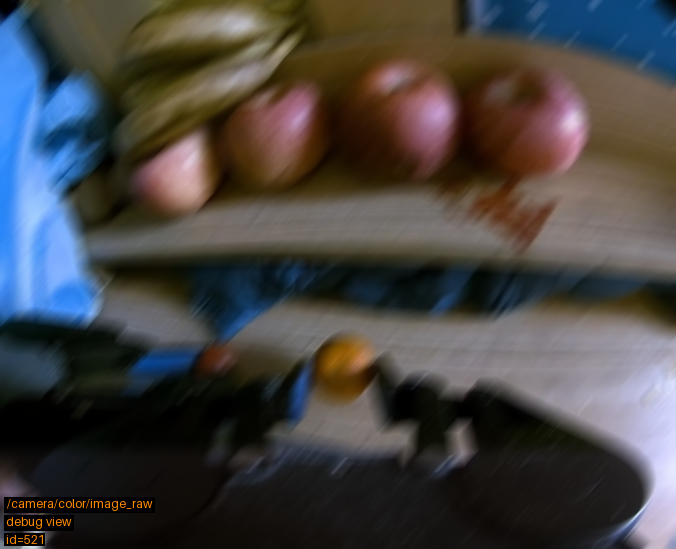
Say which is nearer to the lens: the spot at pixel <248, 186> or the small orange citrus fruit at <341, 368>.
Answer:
the small orange citrus fruit at <341, 368>
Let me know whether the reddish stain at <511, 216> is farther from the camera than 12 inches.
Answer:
no
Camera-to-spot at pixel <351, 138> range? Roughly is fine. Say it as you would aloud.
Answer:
six inches
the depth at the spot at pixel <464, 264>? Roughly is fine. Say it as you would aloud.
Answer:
seven inches
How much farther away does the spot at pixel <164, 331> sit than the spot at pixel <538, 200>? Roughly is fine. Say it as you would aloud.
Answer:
four inches
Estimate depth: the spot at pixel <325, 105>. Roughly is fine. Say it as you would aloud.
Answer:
seven inches
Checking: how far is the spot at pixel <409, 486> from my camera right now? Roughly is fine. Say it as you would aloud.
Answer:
two inches
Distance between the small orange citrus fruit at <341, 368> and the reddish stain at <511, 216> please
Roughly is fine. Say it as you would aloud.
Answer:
four inches
